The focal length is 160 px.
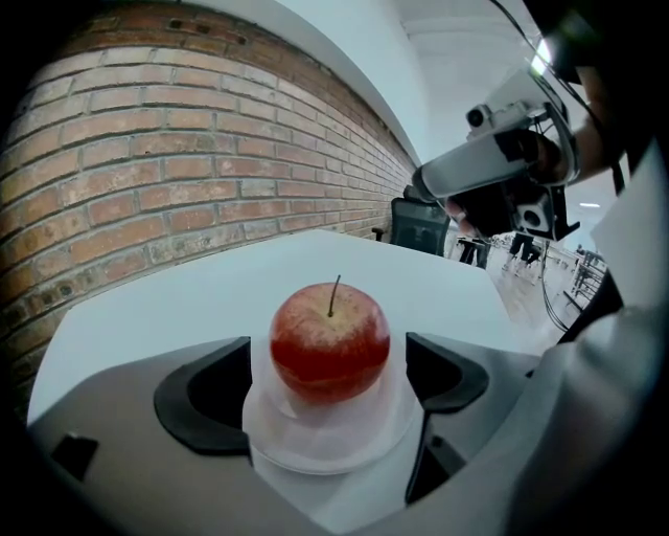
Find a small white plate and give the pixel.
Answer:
(314, 449)

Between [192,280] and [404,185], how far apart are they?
2024 mm

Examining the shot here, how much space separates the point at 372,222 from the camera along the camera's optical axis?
3.639 feet

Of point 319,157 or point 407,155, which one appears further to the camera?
point 407,155

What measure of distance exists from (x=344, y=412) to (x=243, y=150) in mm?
527

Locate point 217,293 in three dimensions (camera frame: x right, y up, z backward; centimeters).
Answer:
(-17.9, -4.3, -20.9)

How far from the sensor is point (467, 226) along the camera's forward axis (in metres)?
0.12

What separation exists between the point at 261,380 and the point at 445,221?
1.40 m

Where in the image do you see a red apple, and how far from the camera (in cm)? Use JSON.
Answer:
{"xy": [329, 339], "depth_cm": 6.6}

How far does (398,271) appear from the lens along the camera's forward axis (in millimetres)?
305

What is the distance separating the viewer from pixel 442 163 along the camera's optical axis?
0.07m

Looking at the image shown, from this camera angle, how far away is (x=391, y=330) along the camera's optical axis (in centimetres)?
16.7

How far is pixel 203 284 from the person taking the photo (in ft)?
0.74

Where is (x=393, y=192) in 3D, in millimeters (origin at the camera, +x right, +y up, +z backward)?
(567, 703, -1369)

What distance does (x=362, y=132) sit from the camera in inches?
27.96

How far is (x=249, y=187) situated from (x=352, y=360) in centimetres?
46.4

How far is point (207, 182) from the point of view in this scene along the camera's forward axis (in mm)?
283

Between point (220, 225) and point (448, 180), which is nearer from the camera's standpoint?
point (448, 180)

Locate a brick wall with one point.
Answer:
[157,157]

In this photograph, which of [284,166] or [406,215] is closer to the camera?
[284,166]
